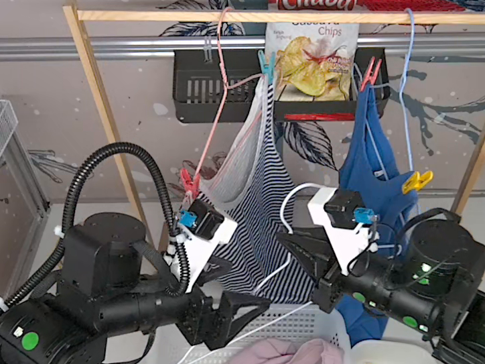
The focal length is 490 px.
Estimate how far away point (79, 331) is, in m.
0.426
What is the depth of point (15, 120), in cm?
94.9
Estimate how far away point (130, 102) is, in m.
1.089
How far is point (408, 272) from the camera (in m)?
0.458
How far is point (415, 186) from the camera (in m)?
0.642
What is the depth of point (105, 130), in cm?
77.4
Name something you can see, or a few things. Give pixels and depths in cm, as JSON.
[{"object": "yellow clothespin on blue top", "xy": [417, 184], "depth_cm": 64.2}, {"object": "pink wire hanger", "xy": [224, 92], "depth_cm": 69.7}]
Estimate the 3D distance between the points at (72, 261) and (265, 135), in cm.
52.9
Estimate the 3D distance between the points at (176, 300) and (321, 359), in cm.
40.0
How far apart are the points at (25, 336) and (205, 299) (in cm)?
17.0
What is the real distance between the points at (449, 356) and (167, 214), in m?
0.307
